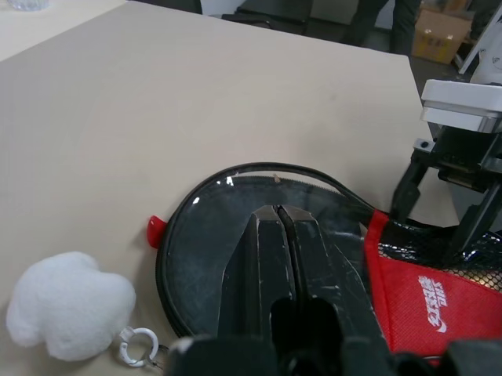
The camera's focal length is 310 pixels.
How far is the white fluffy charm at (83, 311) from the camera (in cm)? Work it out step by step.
Physical size ≈ 5.8 cm
Endpoints: (79, 360), (89, 255)
Size in the image = √((89 - 79)² + (360 - 255)²) = 105 px
Distance from the camera = focal length · physical size / size in the image = 310 · 5.8 / 105 = 17.1 cm
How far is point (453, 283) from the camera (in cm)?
21.2
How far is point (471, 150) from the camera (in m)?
0.206
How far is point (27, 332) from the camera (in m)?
0.156
